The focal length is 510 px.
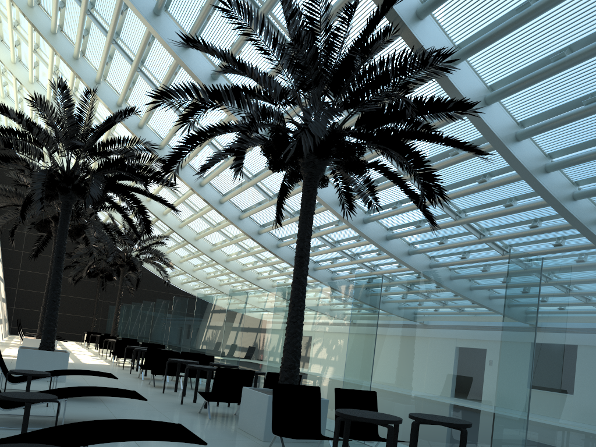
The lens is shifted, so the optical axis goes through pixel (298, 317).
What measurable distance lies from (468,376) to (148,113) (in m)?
14.7

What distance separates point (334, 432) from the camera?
197 inches

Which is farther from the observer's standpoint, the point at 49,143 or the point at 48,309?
the point at 48,309

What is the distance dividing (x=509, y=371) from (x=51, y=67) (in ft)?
67.3

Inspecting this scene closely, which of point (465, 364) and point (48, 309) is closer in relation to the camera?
point (465, 364)

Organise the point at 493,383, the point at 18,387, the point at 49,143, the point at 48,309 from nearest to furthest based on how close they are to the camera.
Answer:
the point at 493,383 < the point at 18,387 < the point at 49,143 < the point at 48,309

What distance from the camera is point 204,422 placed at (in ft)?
26.6

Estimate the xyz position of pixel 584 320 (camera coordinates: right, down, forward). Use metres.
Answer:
(2.82, 0.03, 5.00)

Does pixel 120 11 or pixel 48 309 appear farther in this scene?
pixel 120 11

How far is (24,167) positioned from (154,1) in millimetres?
5129

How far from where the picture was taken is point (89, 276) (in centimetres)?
3183

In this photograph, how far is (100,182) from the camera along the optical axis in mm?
10650

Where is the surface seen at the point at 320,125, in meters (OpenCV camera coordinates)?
(0.28, -2.38, 6.26)

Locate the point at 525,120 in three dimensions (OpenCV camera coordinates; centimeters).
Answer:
(424, -368, 947)

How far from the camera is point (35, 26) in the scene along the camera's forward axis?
16.5m

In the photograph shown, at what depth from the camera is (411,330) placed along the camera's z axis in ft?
23.8

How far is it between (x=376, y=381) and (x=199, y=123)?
1173cm

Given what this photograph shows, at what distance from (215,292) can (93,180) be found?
25.3 meters

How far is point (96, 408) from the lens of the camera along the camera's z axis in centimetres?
815

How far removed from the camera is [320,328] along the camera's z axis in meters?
9.52

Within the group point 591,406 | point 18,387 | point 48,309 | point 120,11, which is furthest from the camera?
point 120,11

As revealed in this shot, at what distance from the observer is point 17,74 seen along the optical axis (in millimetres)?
21632

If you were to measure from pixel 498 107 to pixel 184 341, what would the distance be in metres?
12.3
